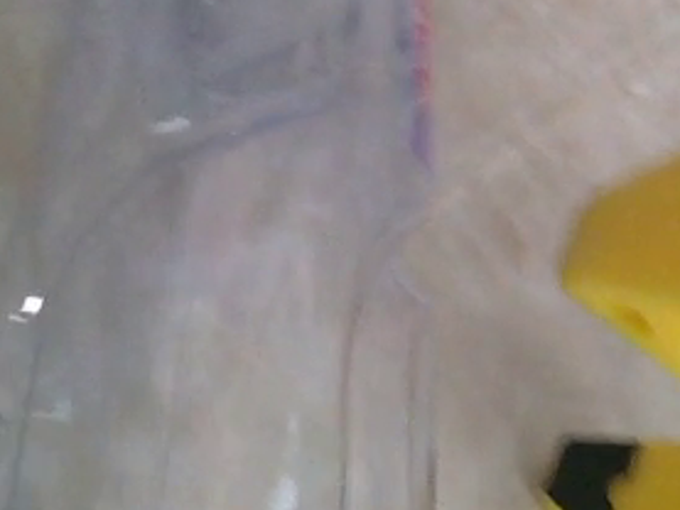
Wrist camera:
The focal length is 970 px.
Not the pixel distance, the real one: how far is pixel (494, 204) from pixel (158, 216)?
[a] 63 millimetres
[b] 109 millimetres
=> b
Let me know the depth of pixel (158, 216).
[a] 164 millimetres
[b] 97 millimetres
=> a
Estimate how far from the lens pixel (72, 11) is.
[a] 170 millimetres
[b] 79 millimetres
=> a
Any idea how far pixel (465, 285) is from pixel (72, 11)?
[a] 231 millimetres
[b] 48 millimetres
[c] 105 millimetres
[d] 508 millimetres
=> c
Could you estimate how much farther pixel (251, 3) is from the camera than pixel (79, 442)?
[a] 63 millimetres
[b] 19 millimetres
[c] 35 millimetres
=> a
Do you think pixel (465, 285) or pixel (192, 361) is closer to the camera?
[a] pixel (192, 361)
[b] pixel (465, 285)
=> a
